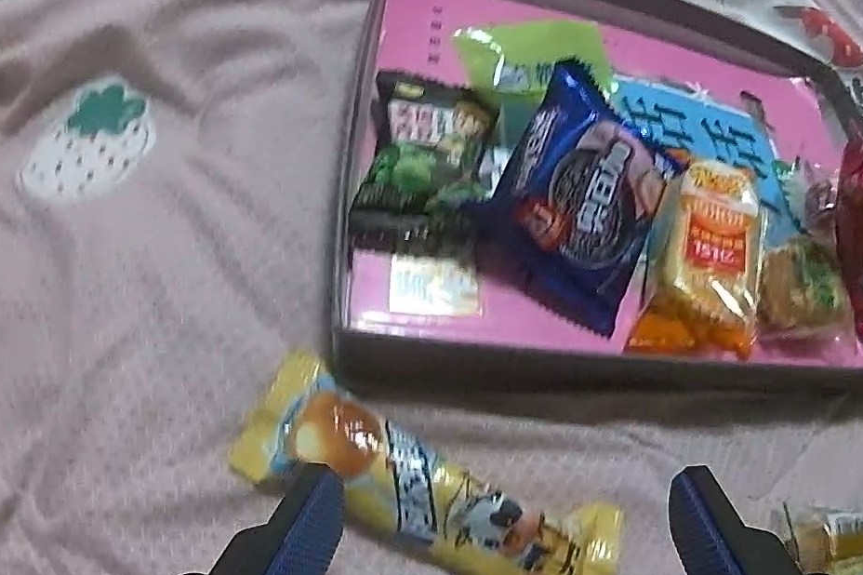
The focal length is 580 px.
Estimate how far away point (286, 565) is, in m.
0.08
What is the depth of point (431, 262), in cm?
20.0
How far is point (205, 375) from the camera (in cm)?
15.5
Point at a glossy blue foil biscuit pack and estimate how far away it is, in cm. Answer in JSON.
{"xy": [572, 208], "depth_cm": 19.2}
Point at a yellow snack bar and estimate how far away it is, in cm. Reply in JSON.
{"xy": [418, 499], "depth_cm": 14.8}
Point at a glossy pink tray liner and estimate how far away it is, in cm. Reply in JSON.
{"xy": [422, 11], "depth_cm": 25.4}
